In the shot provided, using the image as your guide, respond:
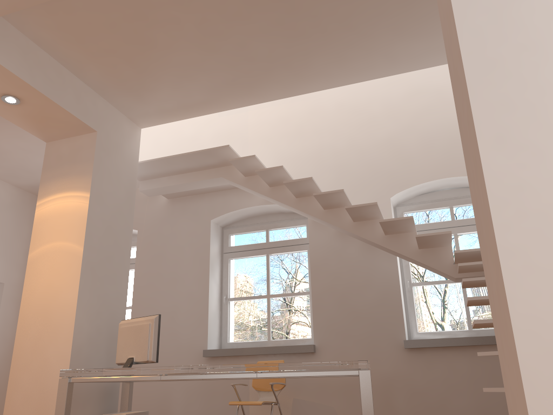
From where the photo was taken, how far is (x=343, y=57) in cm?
436

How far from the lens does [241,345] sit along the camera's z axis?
5.90 metres

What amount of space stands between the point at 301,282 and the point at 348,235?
2.85 m

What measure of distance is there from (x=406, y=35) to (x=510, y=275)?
335 cm

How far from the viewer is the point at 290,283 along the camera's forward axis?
7.81m

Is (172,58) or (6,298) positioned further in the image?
(6,298)

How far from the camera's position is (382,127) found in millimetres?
5845

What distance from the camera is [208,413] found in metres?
5.42

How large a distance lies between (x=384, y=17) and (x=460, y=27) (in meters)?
2.58

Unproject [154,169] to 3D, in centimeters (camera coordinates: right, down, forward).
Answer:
(-144, -45, 564)

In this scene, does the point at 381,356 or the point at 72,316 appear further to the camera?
the point at 381,356

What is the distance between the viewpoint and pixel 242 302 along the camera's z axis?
7.97m

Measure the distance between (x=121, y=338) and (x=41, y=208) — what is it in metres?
1.59

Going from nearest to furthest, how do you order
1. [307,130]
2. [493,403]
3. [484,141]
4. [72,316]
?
[484,141] → [72,316] → [493,403] → [307,130]

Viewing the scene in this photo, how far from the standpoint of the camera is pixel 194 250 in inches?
242

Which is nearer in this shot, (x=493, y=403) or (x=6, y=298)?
(x=493, y=403)

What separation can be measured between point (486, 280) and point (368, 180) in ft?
13.3

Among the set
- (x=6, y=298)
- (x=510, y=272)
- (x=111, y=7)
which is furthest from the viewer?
(x=6, y=298)

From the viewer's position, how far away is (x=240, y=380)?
213 inches

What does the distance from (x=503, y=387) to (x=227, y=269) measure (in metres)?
3.41

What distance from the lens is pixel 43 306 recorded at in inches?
168

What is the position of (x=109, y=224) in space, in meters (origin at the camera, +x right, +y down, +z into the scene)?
(-1.65, 0.17, 4.71)

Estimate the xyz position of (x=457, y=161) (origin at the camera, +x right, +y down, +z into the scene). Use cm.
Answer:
(204, -52, 540)
